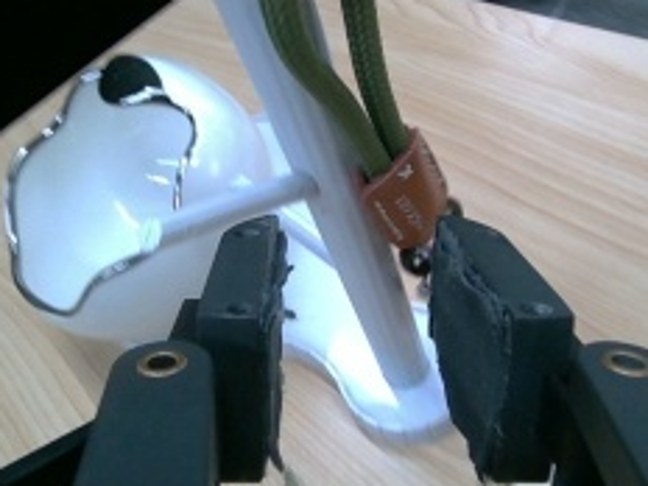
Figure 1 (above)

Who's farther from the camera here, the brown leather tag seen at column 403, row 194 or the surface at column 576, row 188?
surface at column 576, row 188
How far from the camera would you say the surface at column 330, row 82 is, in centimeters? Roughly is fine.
13
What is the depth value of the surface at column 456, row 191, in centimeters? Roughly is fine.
32
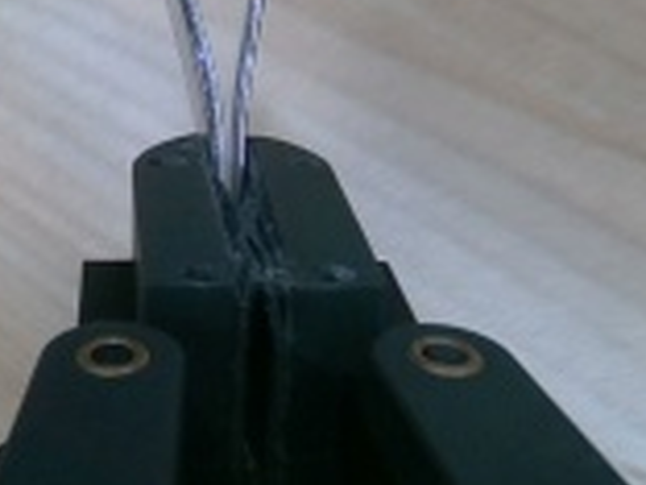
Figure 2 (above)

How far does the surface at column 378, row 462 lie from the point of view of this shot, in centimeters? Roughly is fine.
8
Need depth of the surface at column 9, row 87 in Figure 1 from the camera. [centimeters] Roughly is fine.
72
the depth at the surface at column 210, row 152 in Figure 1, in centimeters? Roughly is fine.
24
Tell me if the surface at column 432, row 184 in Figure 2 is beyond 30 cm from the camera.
Nope.
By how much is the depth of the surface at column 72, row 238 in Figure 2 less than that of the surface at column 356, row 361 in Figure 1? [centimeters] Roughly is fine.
12
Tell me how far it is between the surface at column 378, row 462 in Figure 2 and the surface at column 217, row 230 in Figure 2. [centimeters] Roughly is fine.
3
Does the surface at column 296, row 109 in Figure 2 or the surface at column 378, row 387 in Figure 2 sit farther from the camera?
surface at column 296, row 109 in Figure 2
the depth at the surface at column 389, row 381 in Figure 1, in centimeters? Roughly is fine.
25
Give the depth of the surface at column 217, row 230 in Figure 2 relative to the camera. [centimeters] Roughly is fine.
9
